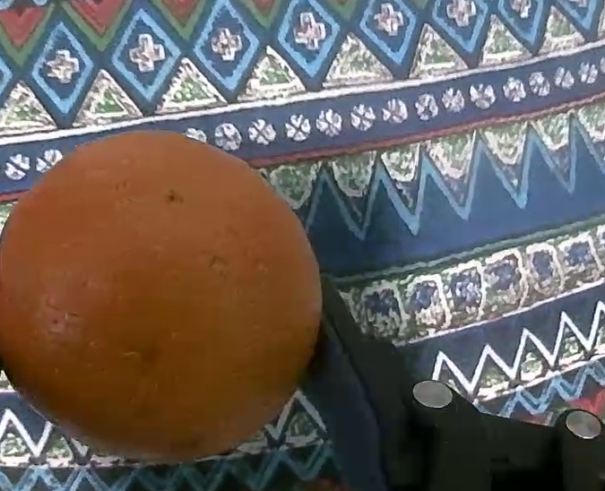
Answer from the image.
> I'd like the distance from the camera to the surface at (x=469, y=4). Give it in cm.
Somewhere near 23.2 cm.
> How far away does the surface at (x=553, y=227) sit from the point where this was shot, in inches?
8.6 in or so.
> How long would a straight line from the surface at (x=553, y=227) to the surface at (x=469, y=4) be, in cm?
10.6 cm
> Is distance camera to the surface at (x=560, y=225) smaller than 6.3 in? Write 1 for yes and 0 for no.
0
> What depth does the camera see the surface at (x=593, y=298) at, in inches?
Roughly 8.1 in from the viewpoint.
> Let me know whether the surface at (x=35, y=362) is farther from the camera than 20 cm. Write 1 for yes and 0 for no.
0
